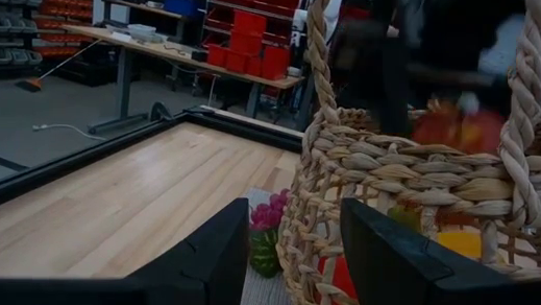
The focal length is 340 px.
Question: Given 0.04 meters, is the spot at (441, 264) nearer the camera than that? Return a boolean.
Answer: false

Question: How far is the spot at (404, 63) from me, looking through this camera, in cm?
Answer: 24.6 centimeters

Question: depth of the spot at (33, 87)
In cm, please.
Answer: 349.0 centimeters

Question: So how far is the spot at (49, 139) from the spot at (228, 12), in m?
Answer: 2.407 meters

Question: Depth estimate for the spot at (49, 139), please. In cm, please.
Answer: 248.1 centimeters

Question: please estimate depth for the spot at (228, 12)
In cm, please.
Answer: 393.1 centimeters

